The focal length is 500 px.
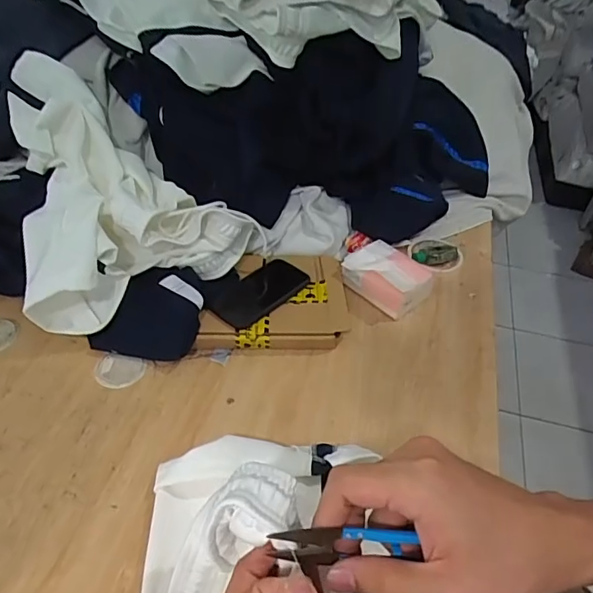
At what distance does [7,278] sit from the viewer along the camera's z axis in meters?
0.744

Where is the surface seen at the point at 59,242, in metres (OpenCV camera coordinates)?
(-0.314, -0.071, 0.660)

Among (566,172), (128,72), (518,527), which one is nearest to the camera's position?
(518,527)

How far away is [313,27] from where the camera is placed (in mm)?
684

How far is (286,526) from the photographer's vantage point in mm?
297

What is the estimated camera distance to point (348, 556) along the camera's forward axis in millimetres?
295

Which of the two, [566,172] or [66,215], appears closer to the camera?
[66,215]

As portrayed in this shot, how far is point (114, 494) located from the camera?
55.3 centimetres

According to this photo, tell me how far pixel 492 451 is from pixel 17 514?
54.4cm

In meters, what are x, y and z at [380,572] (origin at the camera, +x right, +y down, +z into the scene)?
(0.046, 0.152, 0.275)

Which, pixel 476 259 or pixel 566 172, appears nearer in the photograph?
pixel 476 259

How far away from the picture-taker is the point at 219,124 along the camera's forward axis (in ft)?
2.565

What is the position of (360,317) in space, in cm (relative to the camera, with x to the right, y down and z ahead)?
(10.0, 3.4, 78.4)

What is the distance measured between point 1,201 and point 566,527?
0.835 metres

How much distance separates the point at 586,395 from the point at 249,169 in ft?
4.931

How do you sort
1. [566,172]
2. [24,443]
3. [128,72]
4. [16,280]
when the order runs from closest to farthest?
[24,443] → [16,280] → [128,72] → [566,172]

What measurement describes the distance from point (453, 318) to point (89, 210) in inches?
21.82

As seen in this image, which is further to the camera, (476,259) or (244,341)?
(476,259)

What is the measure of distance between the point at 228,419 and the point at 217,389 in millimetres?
49

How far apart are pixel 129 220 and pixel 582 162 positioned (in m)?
2.300

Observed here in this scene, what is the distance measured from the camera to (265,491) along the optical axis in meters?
0.309

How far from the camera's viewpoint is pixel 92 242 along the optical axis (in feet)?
2.086

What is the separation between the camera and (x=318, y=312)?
748 mm
